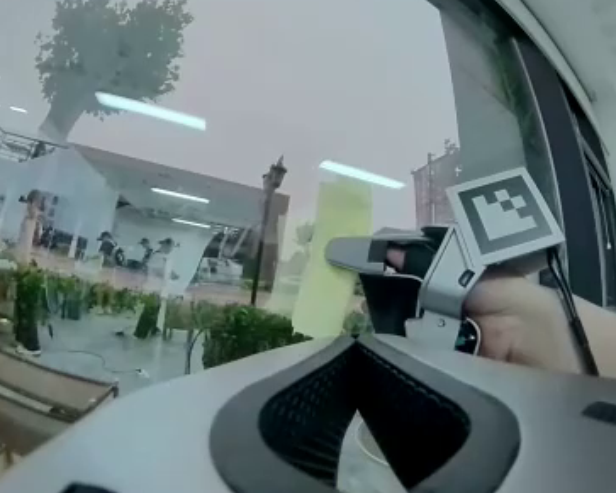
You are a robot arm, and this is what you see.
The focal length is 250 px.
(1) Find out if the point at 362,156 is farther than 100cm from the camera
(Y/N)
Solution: N
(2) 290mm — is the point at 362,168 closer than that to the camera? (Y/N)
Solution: N
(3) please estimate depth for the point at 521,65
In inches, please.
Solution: 30.2in
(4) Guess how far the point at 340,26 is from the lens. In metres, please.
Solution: 0.604m
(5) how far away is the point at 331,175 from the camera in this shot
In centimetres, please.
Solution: 59.5cm
